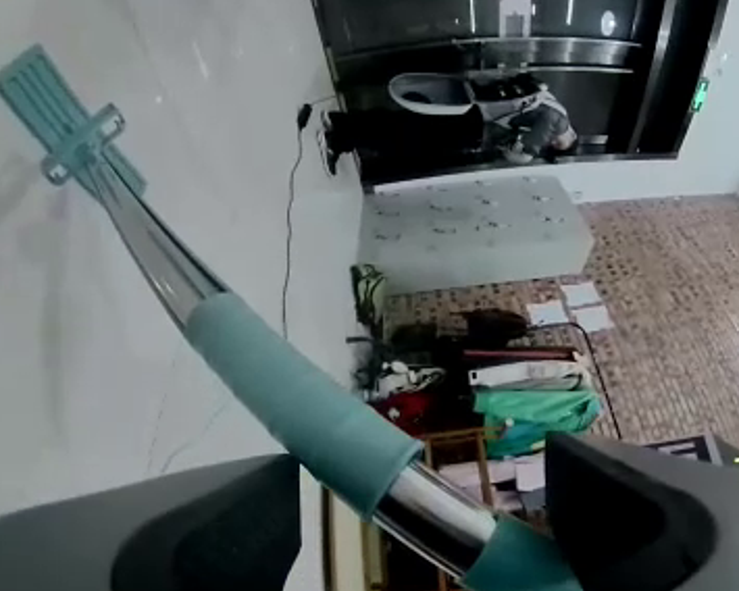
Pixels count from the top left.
camera depth of the spot at pixel x=202, y=525 (m) ... 0.066
depth of the handle near x=290, y=392 (m) ... 0.116
camera-to-spot at pixel x=261, y=408 distance (m) ... 0.118
depth of the spot at pixel x=396, y=523 (m) ... 0.091
straight-line distance the handle near x=290, y=392 to the spot at pixel x=396, y=523 (m) ... 0.059
the spot at pixel x=635, y=487 depth (from camera) (m) ... 0.051
measured depth of the spot at pixel x=411, y=533 (m) ... 0.088
